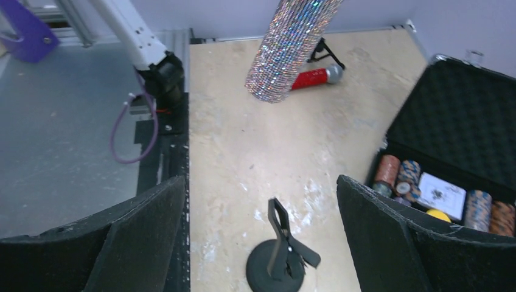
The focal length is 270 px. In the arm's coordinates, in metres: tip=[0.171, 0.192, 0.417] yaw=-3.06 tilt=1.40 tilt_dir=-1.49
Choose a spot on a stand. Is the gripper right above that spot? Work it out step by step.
Stand: at (280, 257)
Spot straight below the gripper: (258, 286)
Error right in the image ≈ 0.021 m
Error up in the image ≈ -0.006 m, ignoring height (the point only appears above the landing spot because of the viewpoint)
Image right, in the arm's axes = (cos(yaw), sin(yaw)) = (cos(-3.06), sin(-3.06)) = (-0.997, -0.082)
Image up, in the arm's axes = (-sin(yaw), cos(yaw)) = (0.082, -0.997)
Move = error right * image right + error up * image up = 0.021 * (-0.997, -0.082) + (-0.006) * (0.082, -0.997) = (-0.021, 0.004) m
Goal = tip + move = (0.171, 0.192) + (-0.021, 0.004) = (0.150, 0.196) m
Length of the move = sqrt((-0.021)^2 + 0.004^2) = 0.021 m
Lined up (within 0.02 m)? 0.021 >= 0.02, so no
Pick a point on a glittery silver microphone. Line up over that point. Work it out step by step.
Glittery silver microphone: at (302, 18)
Spot straight below the gripper: (258, 286)
Error right in the image ≈ 0.029 m
Error up in the image ≈ 0.116 m
Image right, in the arm's axes = (cos(yaw), sin(yaw)) = (cos(-3.06), sin(-3.06)) = (-0.997, -0.082)
Image up, in the arm's axes = (-sin(yaw), cos(yaw)) = (0.082, -0.997)
Move = error right * image right + error up * image up = 0.029 * (-0.997, -0.082) + 0.116 * (0.082, -0.997) = (-0.019, -0.118) m
Goal = tip + move = (0.171, 0.192) + (-0.019, -0.118) = (0.152, 0.074) m
Length of the move = sqrt((-0.019)^2 + (-0.118)^2) = 0.120 m
Lined up before moving (within 0.02 m)? 0.120 >= 0.02, so no
